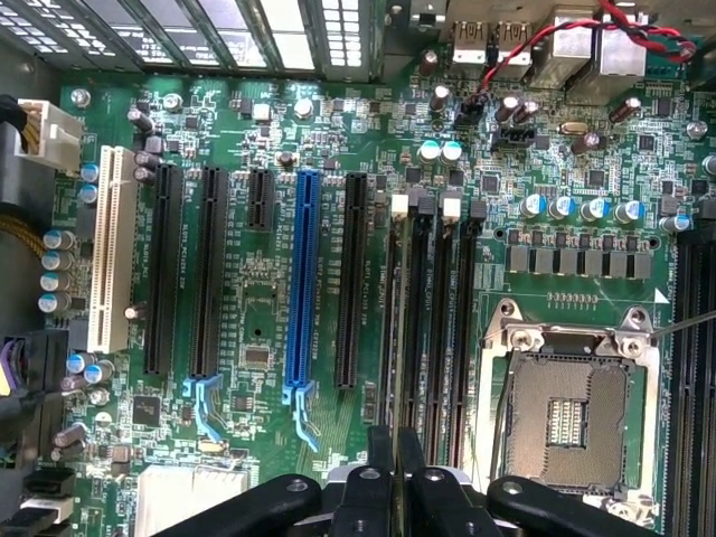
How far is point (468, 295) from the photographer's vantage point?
0.189 meters

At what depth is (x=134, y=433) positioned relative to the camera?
0.194m

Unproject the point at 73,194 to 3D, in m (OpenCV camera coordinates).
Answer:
(-0.127, -0.036, 0.195)

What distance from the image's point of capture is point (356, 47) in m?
0.167

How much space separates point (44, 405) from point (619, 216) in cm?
25.5

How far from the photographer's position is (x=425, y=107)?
0.635ft

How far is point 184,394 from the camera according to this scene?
177 millimetres

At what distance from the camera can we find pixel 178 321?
194 mm

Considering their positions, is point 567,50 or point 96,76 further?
point 96,76

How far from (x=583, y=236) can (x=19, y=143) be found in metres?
0.234

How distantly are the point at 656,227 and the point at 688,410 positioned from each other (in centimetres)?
7.9

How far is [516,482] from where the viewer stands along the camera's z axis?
0.318 feet

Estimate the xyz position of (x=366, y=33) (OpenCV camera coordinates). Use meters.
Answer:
(0.003, -0.086, 0.156)

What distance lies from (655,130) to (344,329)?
16.2 cm

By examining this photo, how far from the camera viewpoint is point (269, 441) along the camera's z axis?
0.193m

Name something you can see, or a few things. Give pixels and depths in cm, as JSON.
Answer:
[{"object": "green motherboard", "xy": [257, 370], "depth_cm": 19.4}, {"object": "square metal CPU socket", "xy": [570, 413], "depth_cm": 18.9}]

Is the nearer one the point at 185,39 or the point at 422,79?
the point at 185,39
